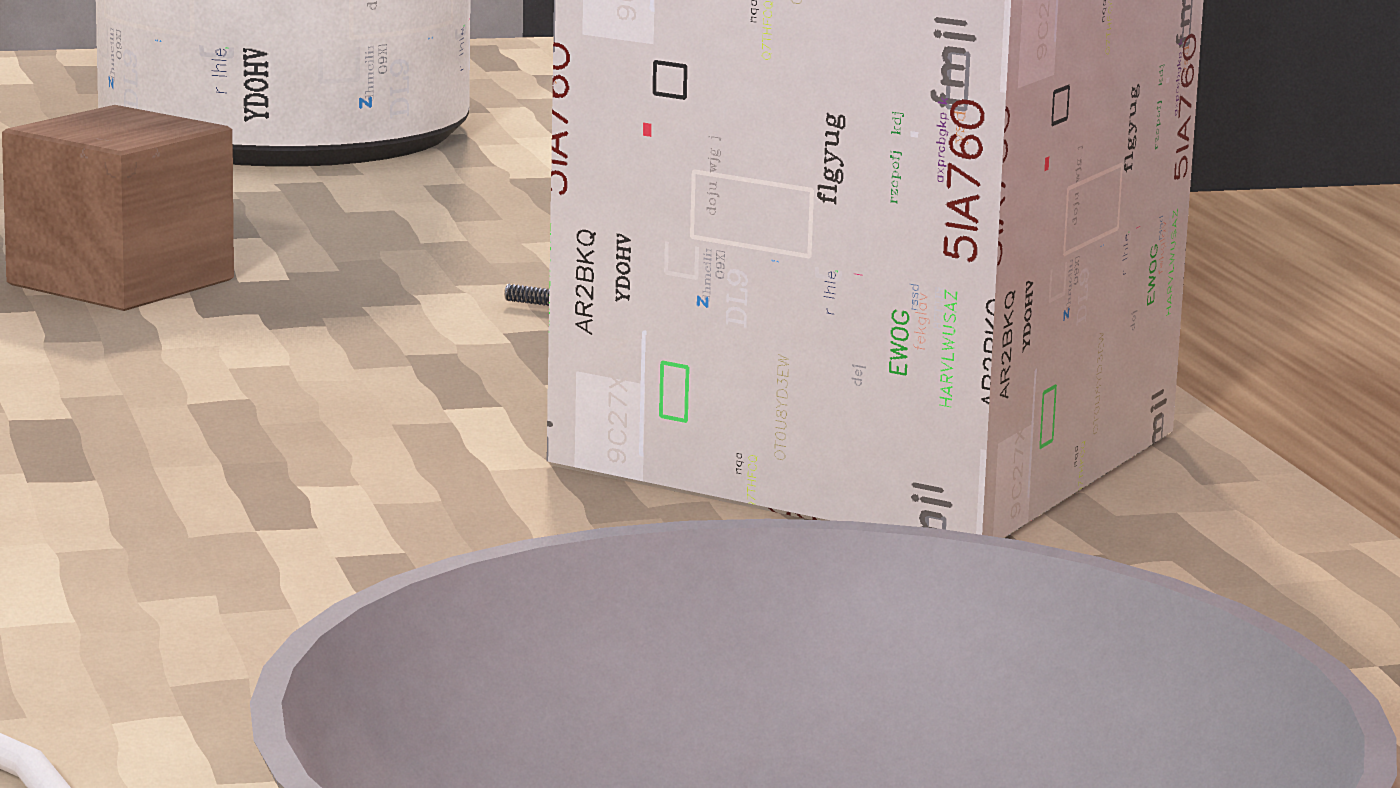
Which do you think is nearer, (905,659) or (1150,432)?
(905,659)

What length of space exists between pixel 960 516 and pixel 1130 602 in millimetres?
87

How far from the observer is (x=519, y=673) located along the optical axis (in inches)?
14.43

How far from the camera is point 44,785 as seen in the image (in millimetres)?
365

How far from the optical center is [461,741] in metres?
0.356

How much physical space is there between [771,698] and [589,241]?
0.115 m

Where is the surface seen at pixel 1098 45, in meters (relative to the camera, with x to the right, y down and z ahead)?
(0.053, -0.047, 0.460)

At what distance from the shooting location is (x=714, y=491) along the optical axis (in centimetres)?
47.3

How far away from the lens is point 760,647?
14.87 inches

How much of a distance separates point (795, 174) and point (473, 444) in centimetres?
7.1

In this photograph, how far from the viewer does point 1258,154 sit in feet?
8.000

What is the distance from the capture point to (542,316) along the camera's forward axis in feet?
1.848

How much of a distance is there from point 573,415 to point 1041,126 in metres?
0.080

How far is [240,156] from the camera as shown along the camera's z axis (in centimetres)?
65.9

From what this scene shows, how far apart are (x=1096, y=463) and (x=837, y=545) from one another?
11.1 centimetres

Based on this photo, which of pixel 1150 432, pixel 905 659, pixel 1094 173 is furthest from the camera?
pixel 1150 432

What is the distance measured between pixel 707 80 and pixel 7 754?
0.139m

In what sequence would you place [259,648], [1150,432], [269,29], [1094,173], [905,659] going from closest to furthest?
1. [905,659]
2. [259,648]
3. [1094,173]
4. [1150,432]
5. [269,29]

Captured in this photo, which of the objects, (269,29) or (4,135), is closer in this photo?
(4,135)

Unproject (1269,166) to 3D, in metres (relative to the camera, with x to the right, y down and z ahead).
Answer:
(0.405, -0.162, 2.443)

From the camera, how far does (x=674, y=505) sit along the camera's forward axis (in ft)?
1.547

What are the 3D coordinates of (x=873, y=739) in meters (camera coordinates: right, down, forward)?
(0.019, 0.037, 0.372)

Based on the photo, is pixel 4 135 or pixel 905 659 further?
pixel 4 135
